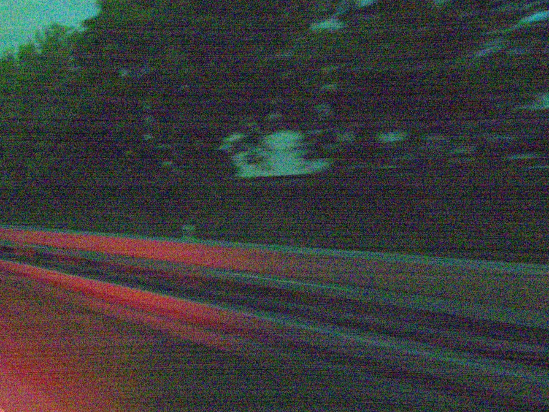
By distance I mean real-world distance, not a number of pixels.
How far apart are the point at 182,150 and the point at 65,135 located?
502 inches

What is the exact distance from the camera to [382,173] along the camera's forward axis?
17162 mm

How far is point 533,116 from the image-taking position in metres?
14.8

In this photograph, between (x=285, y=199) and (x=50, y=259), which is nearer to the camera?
(x=50, y=259)

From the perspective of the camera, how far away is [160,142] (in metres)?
25.7

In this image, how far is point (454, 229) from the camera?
15870 millimetres

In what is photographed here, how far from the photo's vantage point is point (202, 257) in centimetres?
1480

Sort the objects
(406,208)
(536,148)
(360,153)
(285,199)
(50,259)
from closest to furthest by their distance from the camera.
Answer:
(50,259)
(536,148)
(406,208)
(360,153)
(285,199)

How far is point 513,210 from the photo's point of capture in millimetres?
15043

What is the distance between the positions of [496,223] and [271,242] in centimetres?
888

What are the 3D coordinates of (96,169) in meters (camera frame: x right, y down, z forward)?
(-13.88, -2.73, 31.76)

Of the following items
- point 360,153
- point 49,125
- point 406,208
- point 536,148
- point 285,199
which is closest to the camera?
point 536,148

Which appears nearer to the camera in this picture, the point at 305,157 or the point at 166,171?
the point at 305,157

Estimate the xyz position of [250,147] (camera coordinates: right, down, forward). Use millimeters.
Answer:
(-1331, -3089, 22986)

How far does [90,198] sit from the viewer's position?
102 feet

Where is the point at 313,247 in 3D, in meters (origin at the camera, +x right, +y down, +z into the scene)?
(1.60, 1.68, 17.91)

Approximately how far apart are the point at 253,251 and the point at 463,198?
8714 mm

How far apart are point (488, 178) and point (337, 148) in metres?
6.11

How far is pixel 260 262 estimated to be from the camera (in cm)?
1325

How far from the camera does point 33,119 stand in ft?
97.7

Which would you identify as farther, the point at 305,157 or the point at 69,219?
the point at 69,219

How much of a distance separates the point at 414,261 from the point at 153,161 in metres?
19.5

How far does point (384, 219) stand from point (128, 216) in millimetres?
18466
